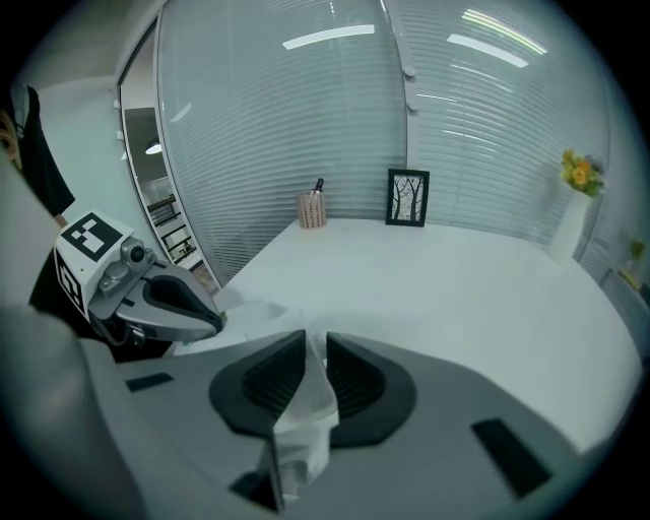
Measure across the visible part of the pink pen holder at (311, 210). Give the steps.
Real size ~ 7.6 cm
Edge pixels: (297, 211), (324, 208)
Size in pixels = sqrt((324 - 297)**2 + (211 - 208)**2) = 27 px
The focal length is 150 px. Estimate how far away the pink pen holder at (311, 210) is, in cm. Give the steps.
Depth = focal length * real size / size in pixels = 150 * 7.6 / 27 = 42.2 cm
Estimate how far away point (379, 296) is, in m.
0.209
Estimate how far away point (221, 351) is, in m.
0.064
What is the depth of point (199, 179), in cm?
54.9
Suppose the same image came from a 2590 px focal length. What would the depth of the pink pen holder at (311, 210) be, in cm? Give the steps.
Depth = focal length * real size / size in pixels = 2590 * 7.6 / 27 = 729.0 cm
